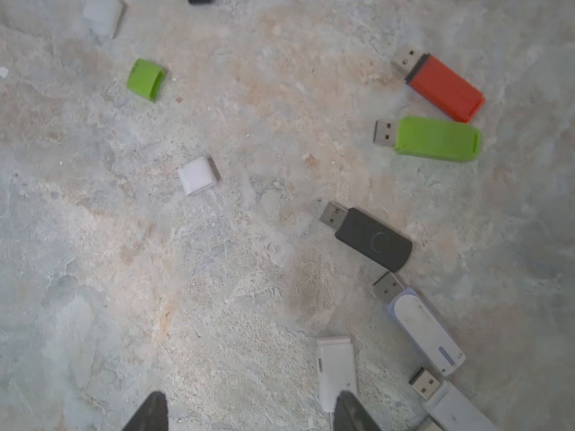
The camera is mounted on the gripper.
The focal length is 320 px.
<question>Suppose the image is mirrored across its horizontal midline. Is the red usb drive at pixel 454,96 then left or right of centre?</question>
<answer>right</answer>
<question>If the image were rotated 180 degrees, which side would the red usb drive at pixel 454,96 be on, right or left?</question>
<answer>left</answer>
